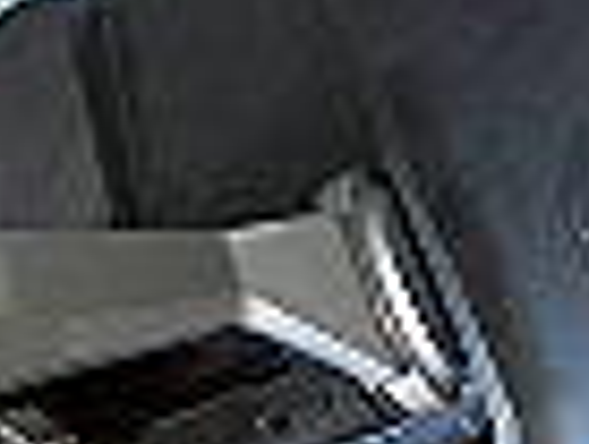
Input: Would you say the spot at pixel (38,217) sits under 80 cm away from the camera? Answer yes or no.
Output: yes
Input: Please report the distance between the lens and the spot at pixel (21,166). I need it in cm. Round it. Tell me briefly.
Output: Roughly 54 cm.
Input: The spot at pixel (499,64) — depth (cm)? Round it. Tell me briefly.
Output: I'd estimate 40 cm.
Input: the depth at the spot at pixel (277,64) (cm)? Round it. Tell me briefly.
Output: Approximately 49 cm.
